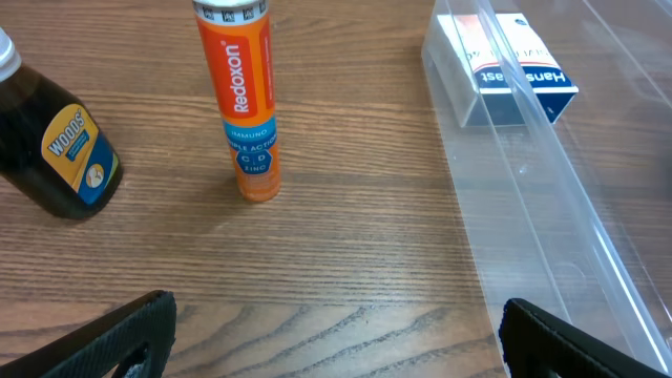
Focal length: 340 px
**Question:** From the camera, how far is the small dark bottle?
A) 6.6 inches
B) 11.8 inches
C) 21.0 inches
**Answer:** A) 6.6 inches

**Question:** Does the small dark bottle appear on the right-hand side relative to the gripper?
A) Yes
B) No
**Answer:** B) No

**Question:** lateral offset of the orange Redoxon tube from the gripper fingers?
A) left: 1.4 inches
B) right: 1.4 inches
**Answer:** A) left: 1.4 inches

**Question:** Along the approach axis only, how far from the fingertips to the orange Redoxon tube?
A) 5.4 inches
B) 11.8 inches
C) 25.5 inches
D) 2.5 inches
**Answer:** D) 2.5 inches

